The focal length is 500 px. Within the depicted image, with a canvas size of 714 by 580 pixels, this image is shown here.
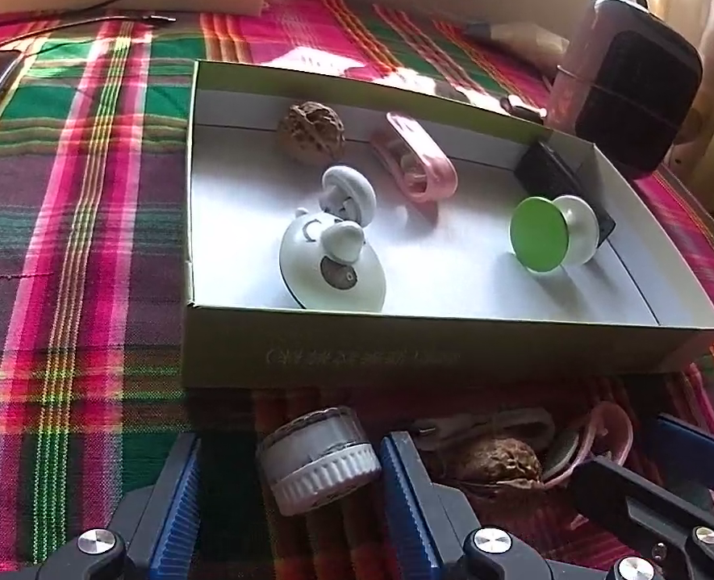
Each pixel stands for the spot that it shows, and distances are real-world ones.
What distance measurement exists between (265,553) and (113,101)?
0.717ft

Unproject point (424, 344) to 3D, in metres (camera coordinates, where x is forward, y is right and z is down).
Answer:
(0.136, 0.019, 0.015)

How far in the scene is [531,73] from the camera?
49.6cm

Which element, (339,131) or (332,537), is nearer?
(332,537)

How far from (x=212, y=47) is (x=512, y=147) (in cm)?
19.9

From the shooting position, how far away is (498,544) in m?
0.076

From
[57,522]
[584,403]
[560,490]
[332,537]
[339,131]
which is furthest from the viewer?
[339,131]

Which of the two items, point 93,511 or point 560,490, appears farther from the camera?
point 560,490

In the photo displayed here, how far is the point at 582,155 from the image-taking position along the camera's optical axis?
286 millimetres

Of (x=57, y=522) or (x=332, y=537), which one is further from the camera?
(x=332, y=537)

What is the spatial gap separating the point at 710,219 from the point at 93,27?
0.576m

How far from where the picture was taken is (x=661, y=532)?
0.332ft

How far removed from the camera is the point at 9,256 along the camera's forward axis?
140 millimetres

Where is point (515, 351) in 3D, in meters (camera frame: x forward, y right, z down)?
(0.152, 0.051, 0.019)

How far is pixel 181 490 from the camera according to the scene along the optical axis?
0.091m

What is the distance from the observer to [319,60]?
313mm

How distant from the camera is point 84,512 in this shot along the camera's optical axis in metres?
0.100

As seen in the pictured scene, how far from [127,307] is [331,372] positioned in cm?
6.7

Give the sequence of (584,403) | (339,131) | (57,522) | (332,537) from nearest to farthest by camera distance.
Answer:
(57,522)
(332,537)
(584,403)
(339,131)

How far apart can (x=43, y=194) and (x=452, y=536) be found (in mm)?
184

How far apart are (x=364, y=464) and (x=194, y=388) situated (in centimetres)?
5.5

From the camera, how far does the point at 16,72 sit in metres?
0.206

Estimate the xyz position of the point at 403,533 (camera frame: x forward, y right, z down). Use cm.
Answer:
(9.1, 1.0, 4.8)
